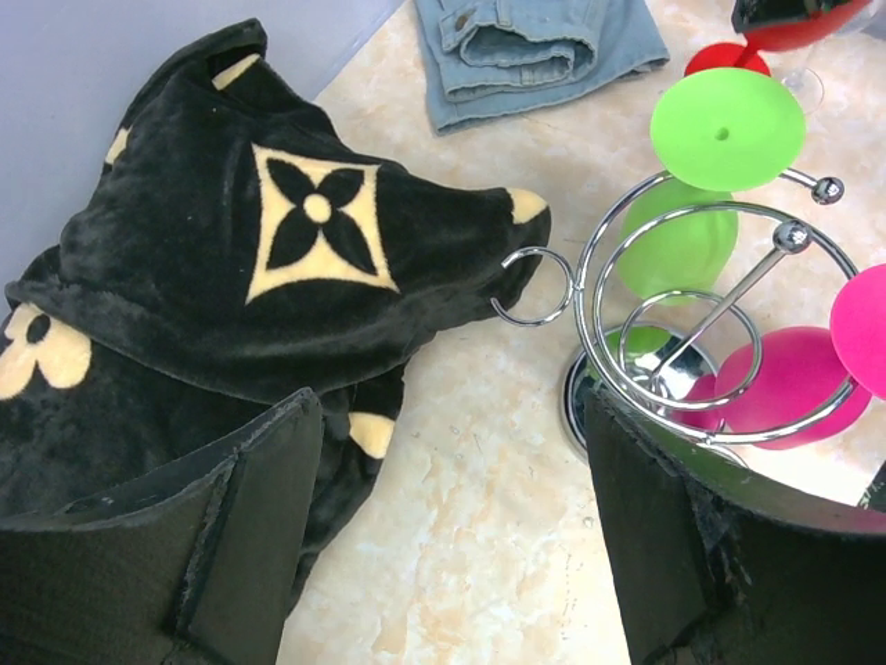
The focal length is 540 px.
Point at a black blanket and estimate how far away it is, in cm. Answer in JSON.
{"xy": [247, 262], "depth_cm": 37.6}
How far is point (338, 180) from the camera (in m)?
0.401
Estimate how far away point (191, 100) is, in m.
0.436
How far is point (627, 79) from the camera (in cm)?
60.2
